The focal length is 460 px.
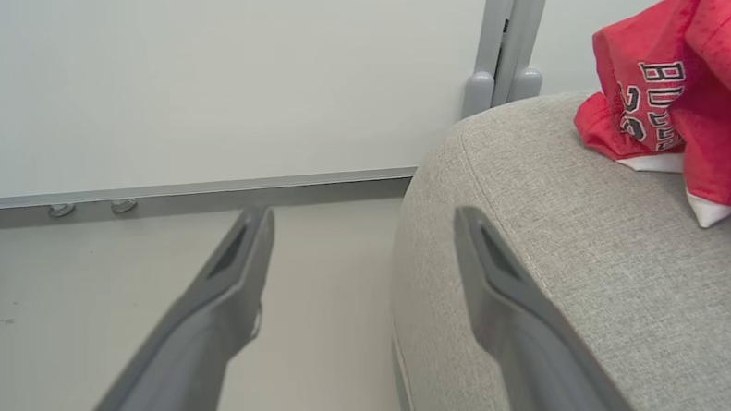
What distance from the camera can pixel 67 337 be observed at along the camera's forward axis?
1.897 feet

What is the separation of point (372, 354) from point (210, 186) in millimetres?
350

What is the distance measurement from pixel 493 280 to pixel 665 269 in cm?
18.5

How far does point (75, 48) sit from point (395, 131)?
1.423 feet

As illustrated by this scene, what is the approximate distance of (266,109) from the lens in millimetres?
616

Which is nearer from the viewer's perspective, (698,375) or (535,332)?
(535,332)

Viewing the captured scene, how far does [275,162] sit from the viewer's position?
2.228 feet

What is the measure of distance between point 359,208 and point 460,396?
50.4 centimetres

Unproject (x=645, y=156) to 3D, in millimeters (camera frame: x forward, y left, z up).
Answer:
(272, -166, 29)

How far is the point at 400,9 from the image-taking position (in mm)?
550

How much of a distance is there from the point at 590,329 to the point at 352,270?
46.5cm

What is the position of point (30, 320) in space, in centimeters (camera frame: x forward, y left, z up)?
(59.3, 45.3, -15.8)

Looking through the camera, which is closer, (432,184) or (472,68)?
(432,184)

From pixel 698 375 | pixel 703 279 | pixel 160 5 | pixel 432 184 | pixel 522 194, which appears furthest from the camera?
pixel 160 5

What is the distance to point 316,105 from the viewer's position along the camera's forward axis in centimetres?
62.3

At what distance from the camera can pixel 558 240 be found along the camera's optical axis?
254mm

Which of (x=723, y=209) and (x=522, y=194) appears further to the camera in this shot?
(x=522, y=194)

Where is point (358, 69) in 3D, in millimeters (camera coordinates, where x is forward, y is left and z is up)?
(596, 10, 182)

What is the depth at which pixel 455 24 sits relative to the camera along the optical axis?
0.573 m

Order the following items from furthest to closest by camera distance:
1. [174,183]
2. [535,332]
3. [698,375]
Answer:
1. [174,183]
2. [698,375]
3. [535,332]

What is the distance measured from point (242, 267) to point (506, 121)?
299mm

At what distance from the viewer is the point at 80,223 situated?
2.390ft

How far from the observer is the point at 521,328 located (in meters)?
0.077
